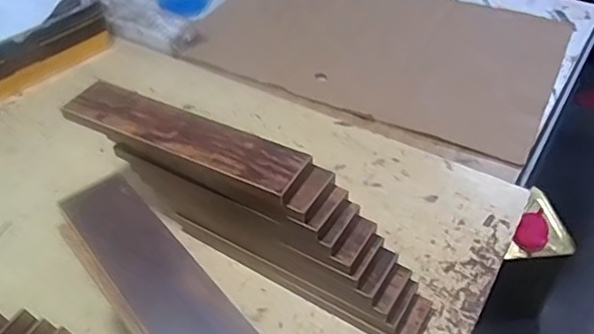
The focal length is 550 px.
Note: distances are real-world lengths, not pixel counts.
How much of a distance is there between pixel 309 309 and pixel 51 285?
29.4cm

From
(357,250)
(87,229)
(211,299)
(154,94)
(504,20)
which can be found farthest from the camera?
(504,20)

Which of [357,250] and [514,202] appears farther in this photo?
[514,202]

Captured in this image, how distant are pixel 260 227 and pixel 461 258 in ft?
0.788

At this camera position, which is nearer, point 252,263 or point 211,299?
point 211,299

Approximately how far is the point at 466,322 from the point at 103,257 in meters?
0.369

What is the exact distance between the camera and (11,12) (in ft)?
2.895

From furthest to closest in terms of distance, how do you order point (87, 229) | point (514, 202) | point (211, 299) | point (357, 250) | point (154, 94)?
point (154, 94)
point (514, 202)
point (357, 250)
point (87, 229)
point (211, 299)

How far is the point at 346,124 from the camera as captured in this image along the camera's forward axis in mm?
801

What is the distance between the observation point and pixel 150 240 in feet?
1.432

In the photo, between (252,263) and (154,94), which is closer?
(252,263)

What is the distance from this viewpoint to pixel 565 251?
4.487 ft

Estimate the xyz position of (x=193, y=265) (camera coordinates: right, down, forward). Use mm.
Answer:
(-80, 76, 424)

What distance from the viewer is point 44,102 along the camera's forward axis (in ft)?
2.796

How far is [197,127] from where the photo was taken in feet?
1.845

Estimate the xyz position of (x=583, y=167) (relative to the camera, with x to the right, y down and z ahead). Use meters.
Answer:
(0.993, 0.003, 1.907)

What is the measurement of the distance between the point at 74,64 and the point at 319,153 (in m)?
0.471

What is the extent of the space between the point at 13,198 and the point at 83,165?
96 mm

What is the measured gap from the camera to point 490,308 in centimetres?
164.1

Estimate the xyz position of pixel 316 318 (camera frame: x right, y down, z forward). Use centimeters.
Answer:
(2.0, 15.9, 57.8)

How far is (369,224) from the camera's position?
21.38 inches

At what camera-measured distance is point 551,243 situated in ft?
4.497

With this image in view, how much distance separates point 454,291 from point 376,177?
0.184 meters
